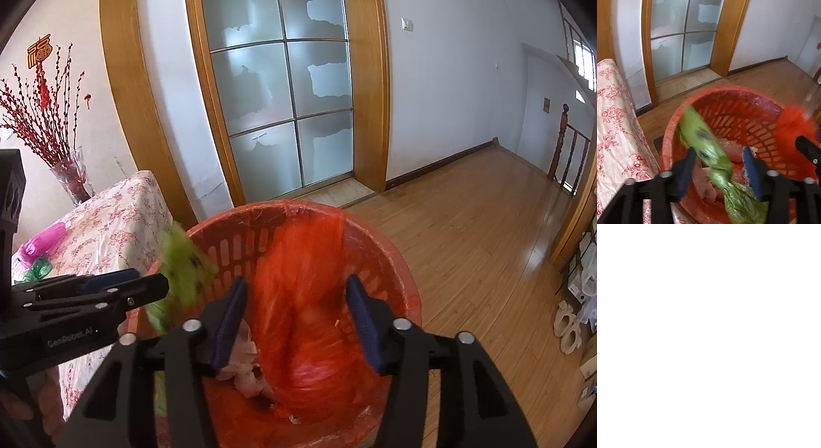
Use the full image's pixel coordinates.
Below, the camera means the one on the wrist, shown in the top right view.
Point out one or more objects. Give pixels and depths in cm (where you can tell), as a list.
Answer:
- green paw-print bag (704, 140)
- red plastic basket (737, 99): 28.0 cm

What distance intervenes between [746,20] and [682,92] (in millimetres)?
1116

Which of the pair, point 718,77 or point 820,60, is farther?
point 820,60

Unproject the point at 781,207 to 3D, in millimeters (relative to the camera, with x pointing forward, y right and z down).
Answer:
(41, 34, 46)

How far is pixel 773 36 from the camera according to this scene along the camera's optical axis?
5.682 ft

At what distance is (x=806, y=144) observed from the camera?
108mm

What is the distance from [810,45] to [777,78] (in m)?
3.321

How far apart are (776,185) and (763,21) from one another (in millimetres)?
1939

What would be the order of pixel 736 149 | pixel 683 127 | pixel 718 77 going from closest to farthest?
pixel 683 127 → pixel 736 149 → pixel 718 77

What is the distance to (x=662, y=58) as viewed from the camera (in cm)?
119.5

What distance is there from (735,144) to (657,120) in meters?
0.908

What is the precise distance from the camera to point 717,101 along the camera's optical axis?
26.9 cm

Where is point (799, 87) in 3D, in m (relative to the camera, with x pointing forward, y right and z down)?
(2.037, 1.782, -0.524)

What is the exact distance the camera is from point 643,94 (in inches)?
38.65

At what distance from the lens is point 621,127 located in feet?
0.526

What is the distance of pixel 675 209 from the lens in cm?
10.5

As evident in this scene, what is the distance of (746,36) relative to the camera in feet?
4.510

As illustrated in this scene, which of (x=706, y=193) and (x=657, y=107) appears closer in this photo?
(x=706, y=193)
